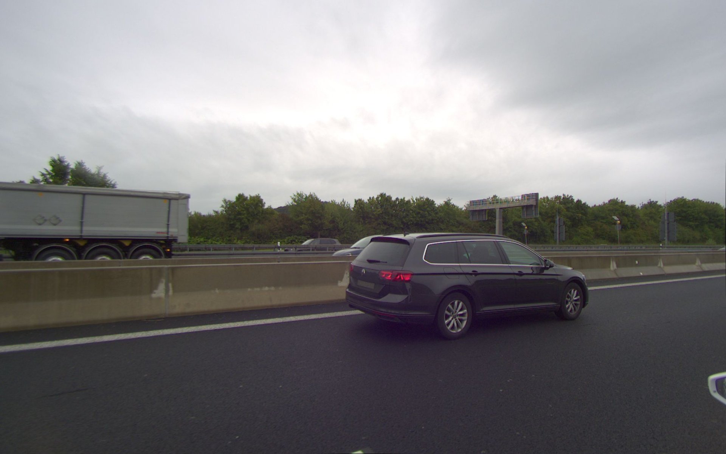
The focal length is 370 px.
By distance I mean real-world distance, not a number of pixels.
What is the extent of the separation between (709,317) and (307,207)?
50.3 m

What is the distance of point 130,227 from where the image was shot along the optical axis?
1349 cm

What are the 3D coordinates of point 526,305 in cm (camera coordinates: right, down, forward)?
(260, 118, 604)

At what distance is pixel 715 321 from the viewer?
21.2 ft

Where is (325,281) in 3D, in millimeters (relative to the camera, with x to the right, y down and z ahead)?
(-486, 602, 4530)

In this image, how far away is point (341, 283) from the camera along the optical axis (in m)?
4.47

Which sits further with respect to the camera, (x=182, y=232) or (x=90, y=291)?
(x=182, y=232)

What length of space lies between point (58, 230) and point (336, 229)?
64.0 meters

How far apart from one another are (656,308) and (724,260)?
16.4 m

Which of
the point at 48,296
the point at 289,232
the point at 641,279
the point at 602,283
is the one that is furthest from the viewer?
the point at 289,232

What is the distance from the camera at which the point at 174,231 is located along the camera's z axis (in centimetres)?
1423

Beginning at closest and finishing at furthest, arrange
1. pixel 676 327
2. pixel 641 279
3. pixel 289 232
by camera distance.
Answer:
pixel 676 327 < pixel 641 279 < pixel 289 232

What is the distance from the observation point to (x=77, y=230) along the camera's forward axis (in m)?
12.7

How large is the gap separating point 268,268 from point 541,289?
4.93 m

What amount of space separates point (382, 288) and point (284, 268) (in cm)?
324

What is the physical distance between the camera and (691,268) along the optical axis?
16342 mm

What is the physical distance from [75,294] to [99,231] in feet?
29.2

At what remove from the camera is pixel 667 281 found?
11738 millimetres

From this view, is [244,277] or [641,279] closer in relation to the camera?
[244,277]

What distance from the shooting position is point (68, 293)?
222 inches

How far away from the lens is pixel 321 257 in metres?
28.6

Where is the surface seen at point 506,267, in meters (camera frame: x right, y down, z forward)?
(2.20, 0.57, 5.83)

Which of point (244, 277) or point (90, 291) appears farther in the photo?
point (244, 277)
